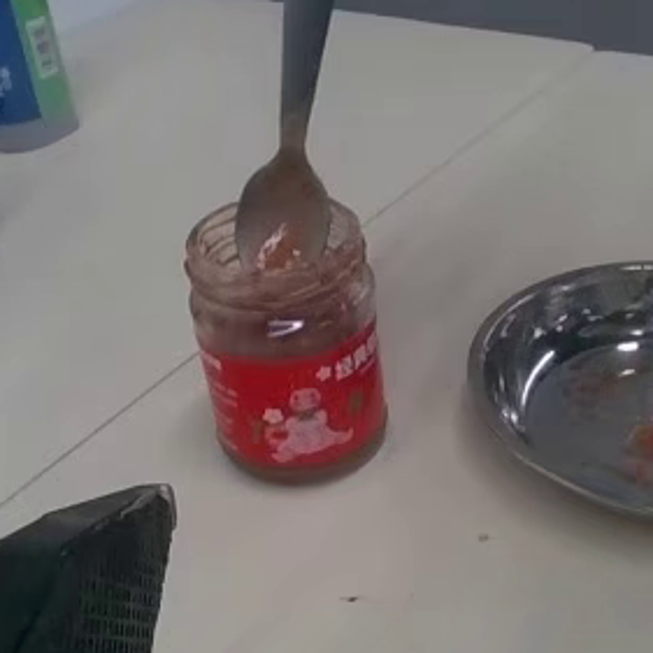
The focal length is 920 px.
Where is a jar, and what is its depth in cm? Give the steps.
Pixel: (286, 338)
Endpoints: (203, 350), (374, 334)
Apparent span = sqrt((374 - 203)**2 + (350 - 334)**2) = 172 px
Physical span ~ 5.3 cm
Depth = focal length * physical span / apparent span = 920 * 5.3 / 172 = 28.3 cm
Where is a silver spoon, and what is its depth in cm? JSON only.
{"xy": [282, 228], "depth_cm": 27.0}
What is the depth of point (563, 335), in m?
0.342
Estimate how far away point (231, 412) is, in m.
0.293
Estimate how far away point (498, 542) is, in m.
0.282
